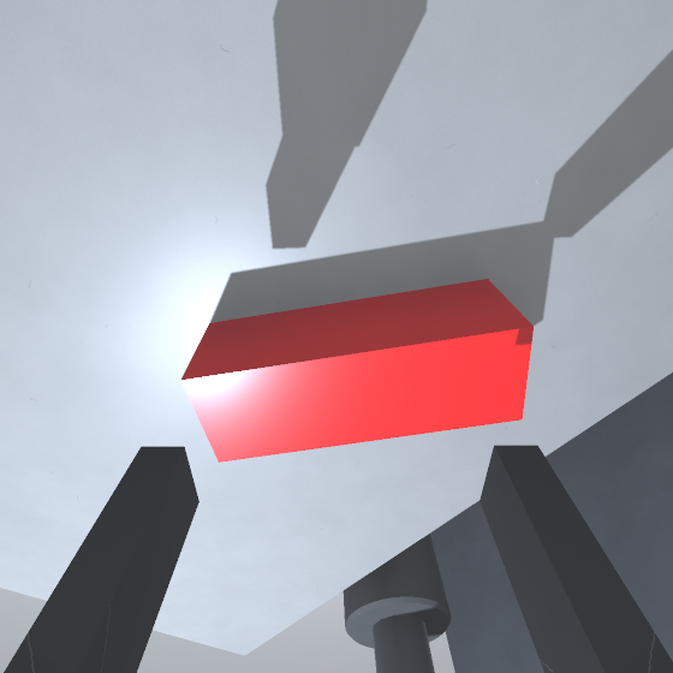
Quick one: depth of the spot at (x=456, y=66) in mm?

140 mm

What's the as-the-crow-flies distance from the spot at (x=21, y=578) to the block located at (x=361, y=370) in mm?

344 mm

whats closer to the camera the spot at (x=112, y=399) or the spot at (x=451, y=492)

the spot at (x=112, y=399)

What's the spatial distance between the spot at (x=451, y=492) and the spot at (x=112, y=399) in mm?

222 mm

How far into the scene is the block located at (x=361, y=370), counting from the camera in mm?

152 mm

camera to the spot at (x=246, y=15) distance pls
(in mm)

131 mm

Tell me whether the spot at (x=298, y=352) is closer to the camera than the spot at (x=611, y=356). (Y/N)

Y

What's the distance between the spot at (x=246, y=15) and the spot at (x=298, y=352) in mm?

119 mm

